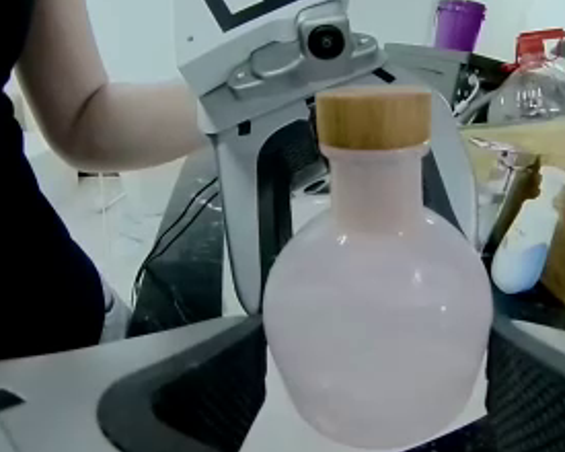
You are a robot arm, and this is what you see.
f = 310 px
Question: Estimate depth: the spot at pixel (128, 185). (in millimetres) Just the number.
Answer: 1939

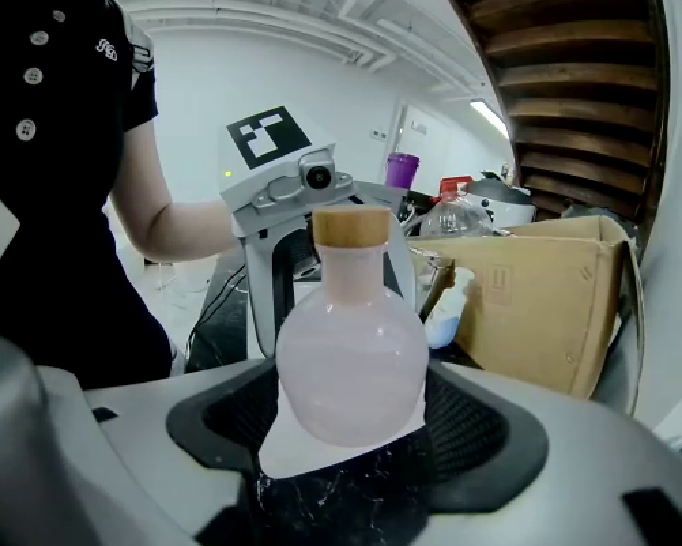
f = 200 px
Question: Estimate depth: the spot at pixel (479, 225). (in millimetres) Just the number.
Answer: 537

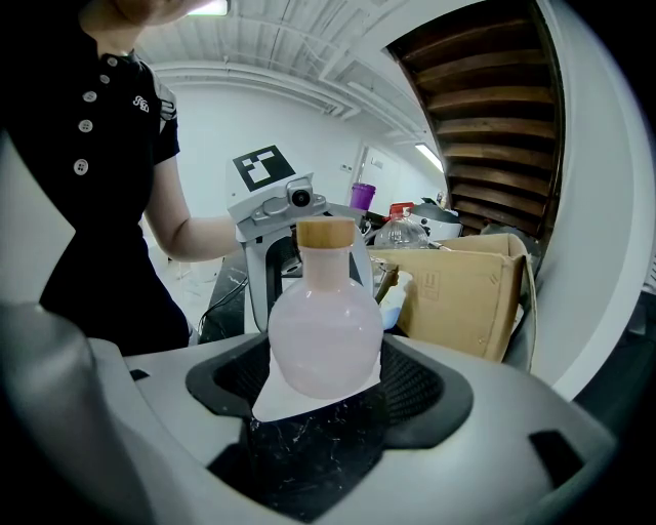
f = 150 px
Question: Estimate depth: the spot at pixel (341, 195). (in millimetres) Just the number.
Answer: 2512

